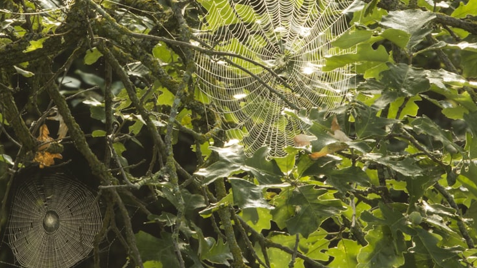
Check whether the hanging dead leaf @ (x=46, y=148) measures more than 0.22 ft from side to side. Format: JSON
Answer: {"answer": false}
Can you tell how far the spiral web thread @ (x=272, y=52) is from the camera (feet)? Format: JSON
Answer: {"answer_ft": 5.8}
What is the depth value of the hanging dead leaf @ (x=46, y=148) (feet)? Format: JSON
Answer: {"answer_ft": 6.2}
